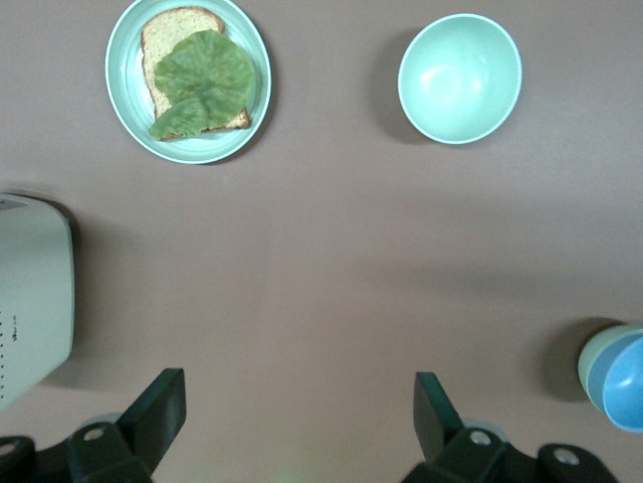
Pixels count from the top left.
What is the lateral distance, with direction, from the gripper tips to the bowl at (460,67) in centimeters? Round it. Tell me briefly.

That's 17 centimetres right.

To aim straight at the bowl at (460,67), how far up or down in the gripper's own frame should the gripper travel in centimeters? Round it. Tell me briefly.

Move 25 centimetres up.

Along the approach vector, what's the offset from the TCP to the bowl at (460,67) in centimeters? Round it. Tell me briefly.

The bowl at (460,67): 32 centimetres.

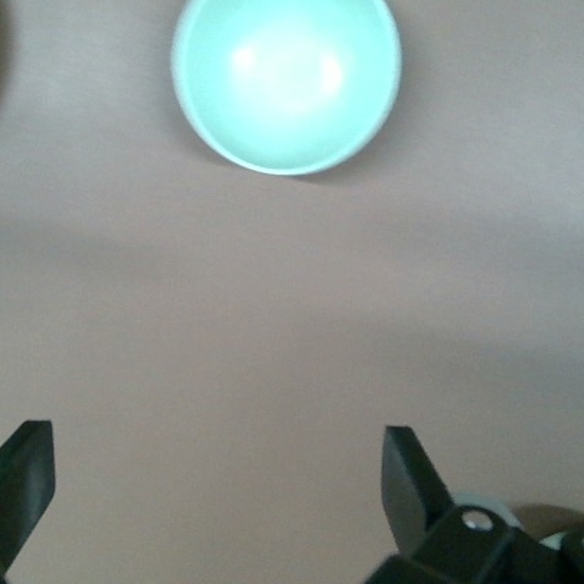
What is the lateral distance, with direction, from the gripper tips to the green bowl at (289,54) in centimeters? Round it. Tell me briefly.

That's 3 centimetres right.

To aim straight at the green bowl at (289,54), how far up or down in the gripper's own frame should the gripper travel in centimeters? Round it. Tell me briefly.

Move 17 centimetres up.

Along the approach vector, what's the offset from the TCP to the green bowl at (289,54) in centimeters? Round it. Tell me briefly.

The green bowl at (289,54): 24 centimetres.

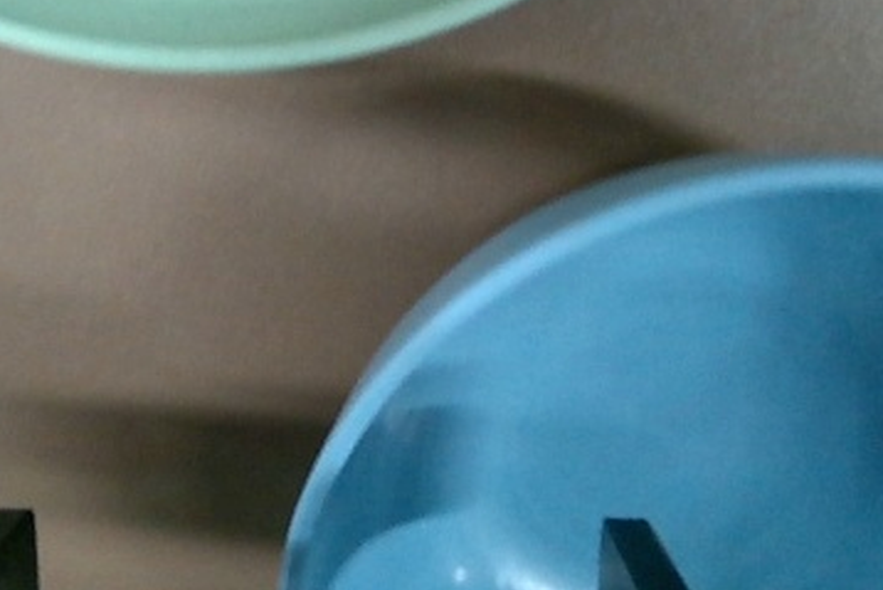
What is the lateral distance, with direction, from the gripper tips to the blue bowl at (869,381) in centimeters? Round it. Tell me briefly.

That's 10 centimetres right.

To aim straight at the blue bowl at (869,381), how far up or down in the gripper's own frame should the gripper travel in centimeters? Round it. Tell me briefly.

Move 3 centimetres up.

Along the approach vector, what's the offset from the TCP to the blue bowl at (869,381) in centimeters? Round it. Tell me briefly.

The blue bowl at (869,381): 1 centimetre.

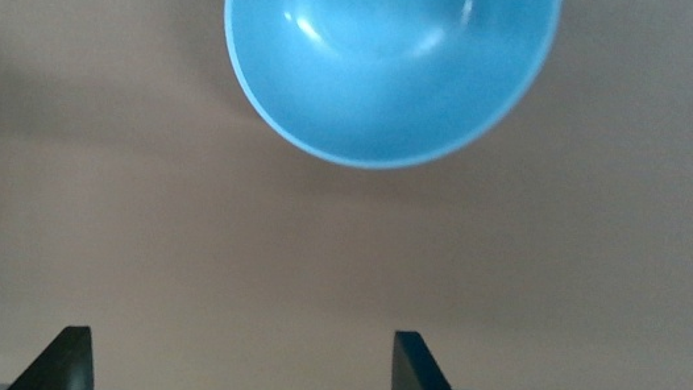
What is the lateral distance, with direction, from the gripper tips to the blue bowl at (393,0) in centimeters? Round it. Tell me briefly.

That's 7 centimetres right.

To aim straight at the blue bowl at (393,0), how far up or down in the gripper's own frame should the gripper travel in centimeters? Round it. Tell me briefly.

Move 14 centimetres up.

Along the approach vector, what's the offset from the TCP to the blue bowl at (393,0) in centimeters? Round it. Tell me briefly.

The blue bowl at (393,0): 10 centimetres.

